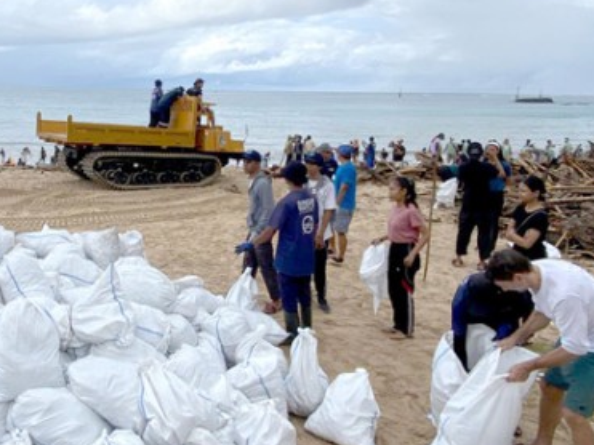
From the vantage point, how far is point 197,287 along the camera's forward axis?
4.60 meters

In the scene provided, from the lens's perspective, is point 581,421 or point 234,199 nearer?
point 581,421

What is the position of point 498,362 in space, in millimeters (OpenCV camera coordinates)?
(969, 695, 3221)

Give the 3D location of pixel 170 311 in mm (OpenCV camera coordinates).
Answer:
(-869, 606, 4067)

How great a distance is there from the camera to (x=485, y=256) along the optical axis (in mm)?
7373

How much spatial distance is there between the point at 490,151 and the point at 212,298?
424cm

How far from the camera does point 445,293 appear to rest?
6.63 metres

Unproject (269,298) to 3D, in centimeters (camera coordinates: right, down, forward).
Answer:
(-27, 70, 567)

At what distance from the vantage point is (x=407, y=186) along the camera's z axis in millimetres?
5059

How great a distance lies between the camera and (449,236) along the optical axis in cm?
957

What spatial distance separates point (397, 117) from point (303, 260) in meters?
63.8

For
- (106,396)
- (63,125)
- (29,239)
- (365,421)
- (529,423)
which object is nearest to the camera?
(106,396)

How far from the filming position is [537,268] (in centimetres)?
298

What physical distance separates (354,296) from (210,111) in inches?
299

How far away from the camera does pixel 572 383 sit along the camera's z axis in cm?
316

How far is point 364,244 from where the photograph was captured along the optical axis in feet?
28.5

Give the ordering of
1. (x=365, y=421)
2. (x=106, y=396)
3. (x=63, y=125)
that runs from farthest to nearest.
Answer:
(x=63, y=125), (x=365, y=421), (x=106, y=396)

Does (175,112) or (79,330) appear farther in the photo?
(175,112)

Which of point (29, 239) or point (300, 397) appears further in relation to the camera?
point (29, 239)

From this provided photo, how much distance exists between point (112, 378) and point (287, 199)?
211 centimetres

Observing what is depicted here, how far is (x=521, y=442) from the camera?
12.3 ft

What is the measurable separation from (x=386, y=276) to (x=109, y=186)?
7913 millimetres

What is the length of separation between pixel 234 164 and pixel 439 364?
1550 cm
